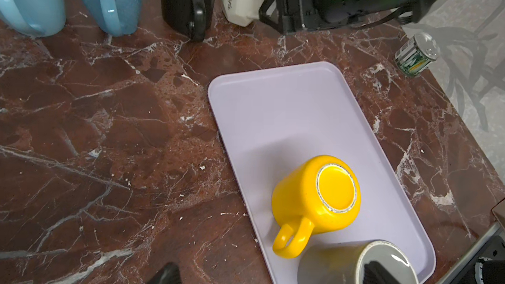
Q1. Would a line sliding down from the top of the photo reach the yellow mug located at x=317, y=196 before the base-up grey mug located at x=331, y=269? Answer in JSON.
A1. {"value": "yes"}

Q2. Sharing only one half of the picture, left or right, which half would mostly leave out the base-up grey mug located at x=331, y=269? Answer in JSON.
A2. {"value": "left"}

